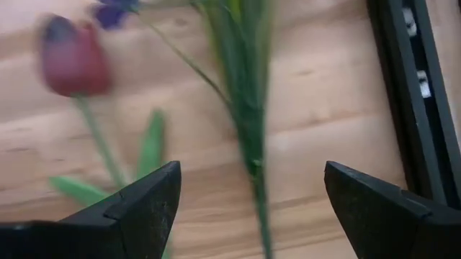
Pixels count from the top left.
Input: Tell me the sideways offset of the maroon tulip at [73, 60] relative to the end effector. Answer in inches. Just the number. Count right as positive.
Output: -4
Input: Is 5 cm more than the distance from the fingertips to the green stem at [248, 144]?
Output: Yes
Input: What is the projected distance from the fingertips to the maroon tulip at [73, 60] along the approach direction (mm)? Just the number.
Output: 44
